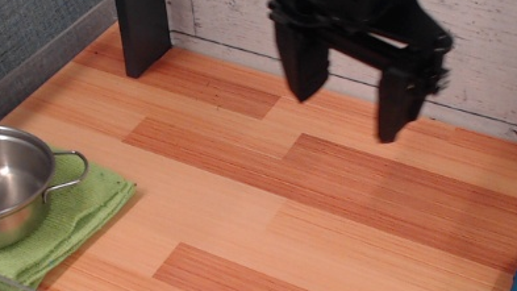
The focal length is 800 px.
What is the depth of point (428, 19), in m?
0.362
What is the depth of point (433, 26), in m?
0.358
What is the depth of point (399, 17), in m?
0.363
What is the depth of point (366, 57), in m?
0.383
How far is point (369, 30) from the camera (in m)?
0.361
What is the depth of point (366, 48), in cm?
37.8
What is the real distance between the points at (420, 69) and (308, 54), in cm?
7.0
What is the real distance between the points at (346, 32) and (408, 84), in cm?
4.5
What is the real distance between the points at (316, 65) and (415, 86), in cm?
7.2
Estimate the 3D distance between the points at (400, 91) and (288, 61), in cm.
7.0
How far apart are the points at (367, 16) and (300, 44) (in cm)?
5.3
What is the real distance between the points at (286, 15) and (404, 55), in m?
0.066
